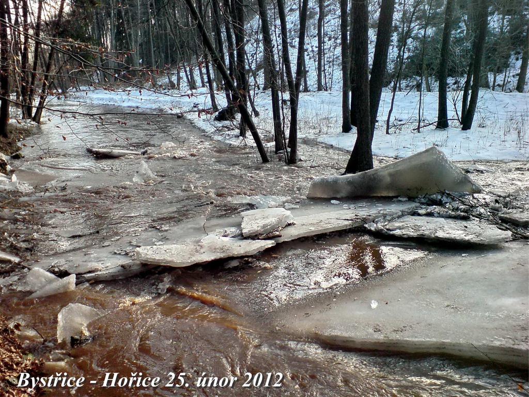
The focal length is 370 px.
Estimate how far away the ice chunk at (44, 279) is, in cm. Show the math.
Edge pixels: (25, 287), (52, 273)
Physical size ≈ 31.5 cm
Size in the image = √((52 − 25)² + (287 − 273)²) = 30 px
Depth = focal length × physical size ÷ size in the image = 370 × 31.5 ÷ 30 = 388.5 cm
